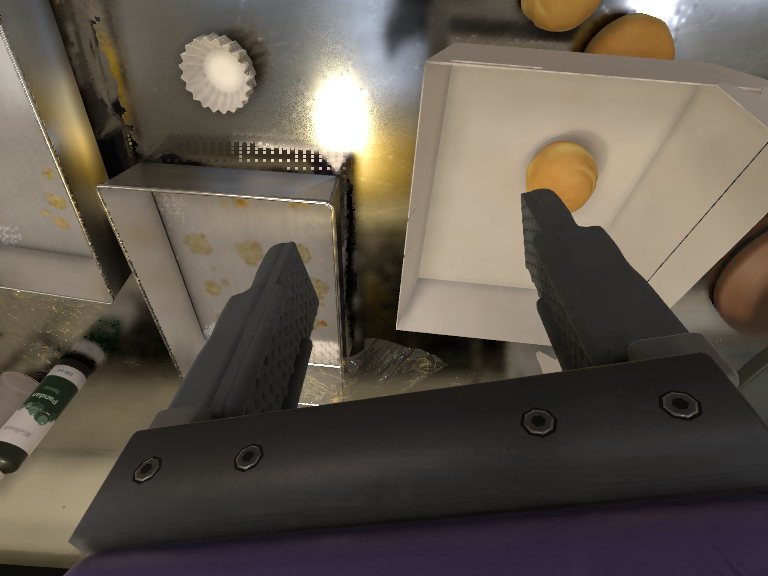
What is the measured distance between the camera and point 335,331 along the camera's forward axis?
1.513 feet

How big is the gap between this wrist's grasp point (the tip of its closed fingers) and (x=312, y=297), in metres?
0.04

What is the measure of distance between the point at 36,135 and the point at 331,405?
411 mm

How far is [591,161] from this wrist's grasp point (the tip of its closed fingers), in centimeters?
17.2

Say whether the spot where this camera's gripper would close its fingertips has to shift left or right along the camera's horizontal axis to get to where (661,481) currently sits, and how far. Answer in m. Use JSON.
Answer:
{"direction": "right", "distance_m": 0.022}

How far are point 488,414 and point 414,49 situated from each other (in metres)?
0.28

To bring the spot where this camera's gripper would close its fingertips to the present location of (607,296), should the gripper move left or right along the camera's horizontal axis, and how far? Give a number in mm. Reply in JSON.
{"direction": "right", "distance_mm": 37}

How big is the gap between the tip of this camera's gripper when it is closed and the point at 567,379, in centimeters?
9.5

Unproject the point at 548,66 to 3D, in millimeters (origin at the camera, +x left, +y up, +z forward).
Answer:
(-76, 103, 199)

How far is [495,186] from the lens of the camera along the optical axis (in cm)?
30.8

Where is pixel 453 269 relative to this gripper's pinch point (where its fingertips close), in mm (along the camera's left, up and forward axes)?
(-53, 4, 233)

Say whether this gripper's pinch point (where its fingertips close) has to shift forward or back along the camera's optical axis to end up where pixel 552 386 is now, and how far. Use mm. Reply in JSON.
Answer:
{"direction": "back", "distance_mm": 90}

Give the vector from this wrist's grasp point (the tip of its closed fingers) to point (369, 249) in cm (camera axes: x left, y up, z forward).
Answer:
(2.3, 2.2, 23.5)

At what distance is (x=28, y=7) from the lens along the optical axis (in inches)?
10.45

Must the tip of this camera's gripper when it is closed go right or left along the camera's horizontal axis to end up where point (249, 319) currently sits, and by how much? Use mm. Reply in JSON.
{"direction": "left", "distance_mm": 46}

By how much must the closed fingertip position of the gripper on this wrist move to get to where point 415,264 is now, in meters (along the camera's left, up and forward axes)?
(-0.017, 0.007, 0.207)

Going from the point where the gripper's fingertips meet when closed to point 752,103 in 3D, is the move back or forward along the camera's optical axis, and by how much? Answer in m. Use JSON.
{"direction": "forward", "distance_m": 0.021}

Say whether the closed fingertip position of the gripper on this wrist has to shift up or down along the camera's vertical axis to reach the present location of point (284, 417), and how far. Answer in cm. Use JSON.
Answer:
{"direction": "down", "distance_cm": 3.4}

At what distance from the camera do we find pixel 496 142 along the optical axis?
0.917 feet

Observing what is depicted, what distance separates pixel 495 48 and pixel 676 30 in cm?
12.6
